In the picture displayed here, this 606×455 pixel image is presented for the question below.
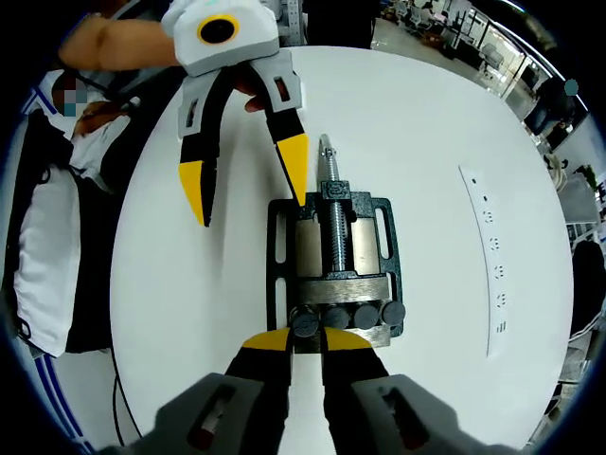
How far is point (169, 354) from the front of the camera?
17.0 cm

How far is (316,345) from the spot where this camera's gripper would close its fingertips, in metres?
0.03

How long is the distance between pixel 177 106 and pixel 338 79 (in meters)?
0.35

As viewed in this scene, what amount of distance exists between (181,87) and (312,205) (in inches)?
20.25

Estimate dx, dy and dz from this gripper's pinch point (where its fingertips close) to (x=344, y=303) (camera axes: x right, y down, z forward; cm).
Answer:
(2.5, -0.7, 2.2)

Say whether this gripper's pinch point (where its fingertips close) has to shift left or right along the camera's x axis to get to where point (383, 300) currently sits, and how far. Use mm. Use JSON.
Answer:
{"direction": "right", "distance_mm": 58}

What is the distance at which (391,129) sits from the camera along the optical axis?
10.09 inches

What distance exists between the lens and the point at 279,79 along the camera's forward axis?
116mm

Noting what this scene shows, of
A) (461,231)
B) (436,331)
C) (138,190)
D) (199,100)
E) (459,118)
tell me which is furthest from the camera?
(459,118)

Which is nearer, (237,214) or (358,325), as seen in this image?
(358,325)

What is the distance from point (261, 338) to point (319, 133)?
25.7cm

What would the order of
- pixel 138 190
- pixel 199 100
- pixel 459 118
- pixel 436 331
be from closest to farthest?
pixel 199 100, pixel 436 331, pixel 138 190, pixel 459 118

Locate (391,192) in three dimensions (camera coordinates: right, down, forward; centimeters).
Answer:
(10.3, -4.9, 22.3)

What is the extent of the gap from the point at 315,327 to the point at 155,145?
0.40 meters

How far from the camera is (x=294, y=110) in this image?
0.12 metres

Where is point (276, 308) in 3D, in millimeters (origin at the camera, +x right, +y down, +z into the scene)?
(-29, 74, 188)

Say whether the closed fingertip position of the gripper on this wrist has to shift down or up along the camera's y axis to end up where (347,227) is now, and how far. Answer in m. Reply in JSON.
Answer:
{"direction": "up", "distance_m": 0.068}

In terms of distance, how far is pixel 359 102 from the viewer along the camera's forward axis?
0.28 metres

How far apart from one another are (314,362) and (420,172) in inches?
10.46

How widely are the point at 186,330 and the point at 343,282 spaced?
18.6 centimetres

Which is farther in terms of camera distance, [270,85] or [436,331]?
[436,331]

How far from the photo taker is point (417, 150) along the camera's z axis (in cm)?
24.4

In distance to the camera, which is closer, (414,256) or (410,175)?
(414,256)

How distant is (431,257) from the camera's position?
0.20m

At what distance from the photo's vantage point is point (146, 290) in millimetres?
195

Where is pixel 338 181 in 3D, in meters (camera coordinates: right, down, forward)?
(0.030, -0.049, 0.180)

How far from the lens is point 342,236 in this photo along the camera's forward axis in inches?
6.78
